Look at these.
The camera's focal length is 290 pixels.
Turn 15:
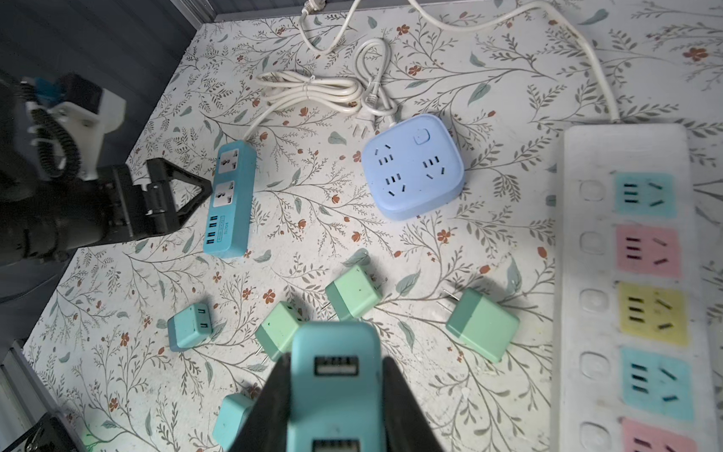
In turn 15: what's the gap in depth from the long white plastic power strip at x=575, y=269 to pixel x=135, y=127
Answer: 33.6cm more distance.
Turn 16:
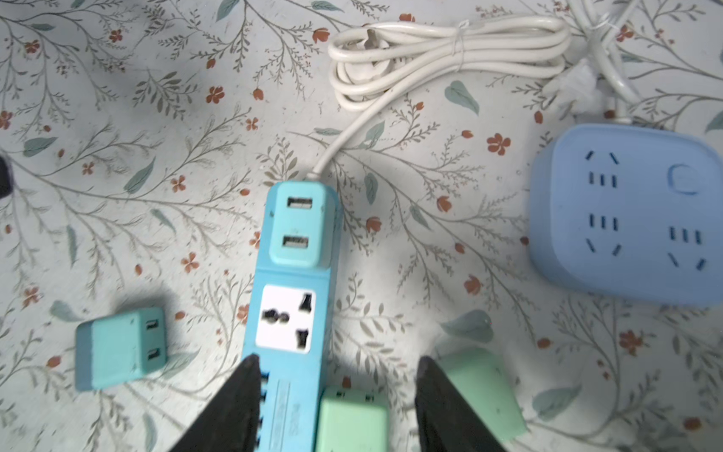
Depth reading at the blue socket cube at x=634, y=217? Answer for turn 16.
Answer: It's roughly 18.1cm from the lens.
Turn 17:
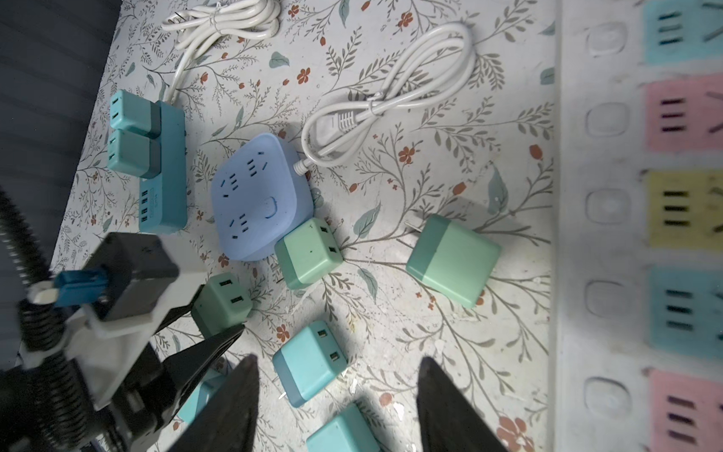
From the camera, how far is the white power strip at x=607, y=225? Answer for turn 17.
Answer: That's 15.1cm.
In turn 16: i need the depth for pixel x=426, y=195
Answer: Pixel x=426, y=195 sits about 21.7cm away.
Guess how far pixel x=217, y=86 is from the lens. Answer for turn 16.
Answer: It's roughly 23.7cm from the lens.
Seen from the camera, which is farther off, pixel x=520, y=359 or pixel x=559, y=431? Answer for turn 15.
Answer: I'd go with pixel x=520, y=359.
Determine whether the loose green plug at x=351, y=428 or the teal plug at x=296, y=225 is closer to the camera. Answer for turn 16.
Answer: Closer: the teal plug
